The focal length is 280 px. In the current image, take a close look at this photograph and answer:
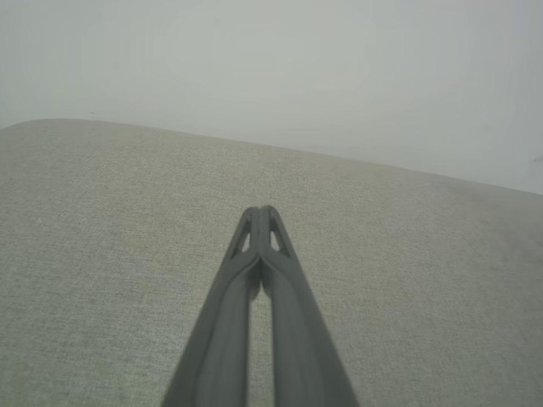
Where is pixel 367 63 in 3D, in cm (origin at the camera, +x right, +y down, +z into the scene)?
(19.9, -29.3, 56.3)

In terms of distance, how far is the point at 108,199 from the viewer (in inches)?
11.34

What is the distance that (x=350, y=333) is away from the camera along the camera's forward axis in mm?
220

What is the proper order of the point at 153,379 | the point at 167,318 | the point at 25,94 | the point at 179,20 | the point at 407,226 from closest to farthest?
the point at 153,379 → the point at 167,318 → the point at 407,226 → the point at 179,20 → the point at 25,94

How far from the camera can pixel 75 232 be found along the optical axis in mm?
248

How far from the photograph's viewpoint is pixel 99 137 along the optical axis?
404mm

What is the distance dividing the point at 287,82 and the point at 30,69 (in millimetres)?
561

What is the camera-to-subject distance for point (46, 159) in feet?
1.094

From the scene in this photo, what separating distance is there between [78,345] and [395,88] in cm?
67.0

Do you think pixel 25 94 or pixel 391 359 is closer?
pixel 391 359

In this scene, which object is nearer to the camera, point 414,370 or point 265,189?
point 414,370

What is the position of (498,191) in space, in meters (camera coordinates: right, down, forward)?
(0.415, -0.022, 0.495)

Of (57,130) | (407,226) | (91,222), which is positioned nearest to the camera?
(91,222)

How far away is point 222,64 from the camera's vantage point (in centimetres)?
56.7

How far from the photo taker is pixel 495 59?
1.831 ft

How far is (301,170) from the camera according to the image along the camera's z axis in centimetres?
41.3

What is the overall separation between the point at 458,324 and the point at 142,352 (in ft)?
0.839

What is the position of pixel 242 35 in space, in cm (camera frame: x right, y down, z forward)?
(-5.7, -33.2, 53.4)

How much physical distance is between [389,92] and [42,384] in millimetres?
690

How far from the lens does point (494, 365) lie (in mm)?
220

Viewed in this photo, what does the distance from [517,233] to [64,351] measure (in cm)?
51.7

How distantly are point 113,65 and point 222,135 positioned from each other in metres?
0.267

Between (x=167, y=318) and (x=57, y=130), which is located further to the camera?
(x=57, y=130)
